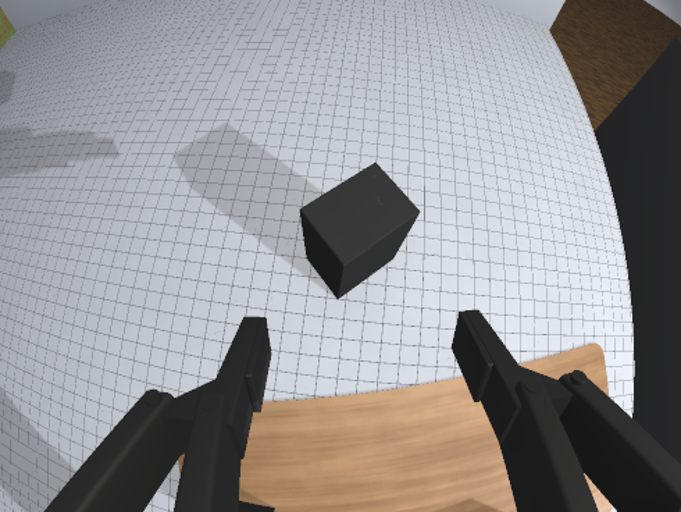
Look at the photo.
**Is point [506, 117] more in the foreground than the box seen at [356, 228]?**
no

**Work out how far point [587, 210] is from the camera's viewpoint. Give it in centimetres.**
Close to 33.7 centimetres.

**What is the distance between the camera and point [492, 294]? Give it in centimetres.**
About 29.9 centimetres from the camera.

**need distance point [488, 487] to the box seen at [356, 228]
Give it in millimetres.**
I get 254 millimetres.

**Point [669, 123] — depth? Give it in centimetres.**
Its depth is about 45.2 centimetres.

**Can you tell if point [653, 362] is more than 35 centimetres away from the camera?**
yes

